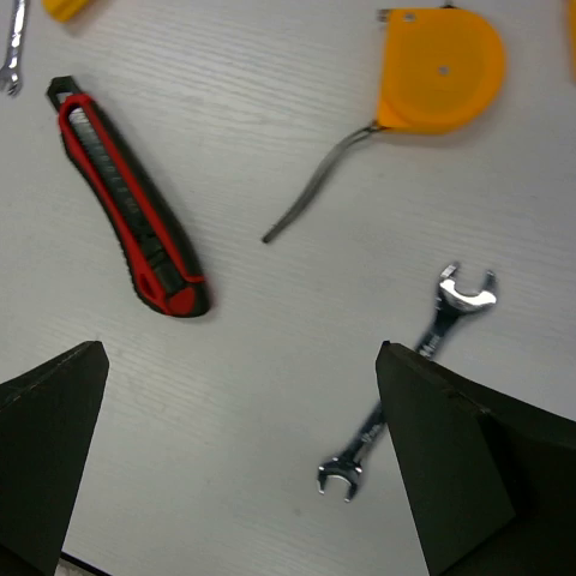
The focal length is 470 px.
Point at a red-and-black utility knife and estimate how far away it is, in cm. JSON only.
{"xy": [168, 281], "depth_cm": 25.9}
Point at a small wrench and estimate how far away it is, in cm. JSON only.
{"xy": [9, 77], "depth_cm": 29.1}
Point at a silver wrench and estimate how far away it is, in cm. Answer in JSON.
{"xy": [454, 305], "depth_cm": 24.4}
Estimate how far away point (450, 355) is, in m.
0.247
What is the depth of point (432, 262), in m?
0.246
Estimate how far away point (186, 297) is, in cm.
26.0
